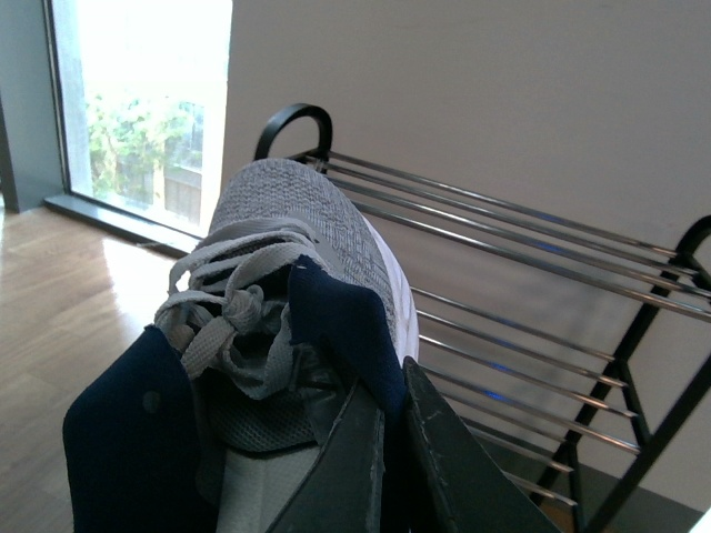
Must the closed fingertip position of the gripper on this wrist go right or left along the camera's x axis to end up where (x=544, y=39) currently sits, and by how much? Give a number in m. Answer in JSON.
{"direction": "right", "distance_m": 0.203}

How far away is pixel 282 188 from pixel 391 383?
0.11m

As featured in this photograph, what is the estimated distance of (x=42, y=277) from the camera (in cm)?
115.9

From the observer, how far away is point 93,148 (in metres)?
1.35

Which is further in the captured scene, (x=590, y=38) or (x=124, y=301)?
(x=124, y=301)

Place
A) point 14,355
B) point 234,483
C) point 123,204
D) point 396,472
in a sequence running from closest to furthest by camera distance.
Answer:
1. point 396,472
2. point 234,483
3. point 14,355
4. point 123,204

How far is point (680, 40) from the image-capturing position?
450 millimetres

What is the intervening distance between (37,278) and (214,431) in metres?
1.30

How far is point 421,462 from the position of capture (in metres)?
0.07

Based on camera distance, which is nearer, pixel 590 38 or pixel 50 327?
pixel 590 38

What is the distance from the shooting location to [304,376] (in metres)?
0.11

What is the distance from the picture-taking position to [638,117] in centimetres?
48.6

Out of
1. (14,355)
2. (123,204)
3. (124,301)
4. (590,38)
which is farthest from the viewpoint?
(123,204)

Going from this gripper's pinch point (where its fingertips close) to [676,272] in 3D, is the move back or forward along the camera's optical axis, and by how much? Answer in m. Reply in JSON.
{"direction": "forward", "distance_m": 0.331}

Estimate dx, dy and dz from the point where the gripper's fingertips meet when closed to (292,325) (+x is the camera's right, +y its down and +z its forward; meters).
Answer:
(-0.023, -0.009, 0.007)

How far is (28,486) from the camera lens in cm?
66.1

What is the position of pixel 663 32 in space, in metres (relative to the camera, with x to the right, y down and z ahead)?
(0.318, -0.247, 0.453)

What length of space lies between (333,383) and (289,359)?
0.051 feet

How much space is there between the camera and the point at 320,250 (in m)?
0.14

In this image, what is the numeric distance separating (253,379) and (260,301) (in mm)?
21

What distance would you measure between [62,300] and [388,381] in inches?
48.89

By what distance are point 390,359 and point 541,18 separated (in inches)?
21.05

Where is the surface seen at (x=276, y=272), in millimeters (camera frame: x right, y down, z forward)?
(-22, 0, 123)

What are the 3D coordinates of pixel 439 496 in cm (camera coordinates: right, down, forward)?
(1.2, 3.2, 6.2)

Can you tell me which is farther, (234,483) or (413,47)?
(413,47)

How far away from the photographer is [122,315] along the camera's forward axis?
1.07 meters

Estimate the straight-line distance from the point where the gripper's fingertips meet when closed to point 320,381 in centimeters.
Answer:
1.7
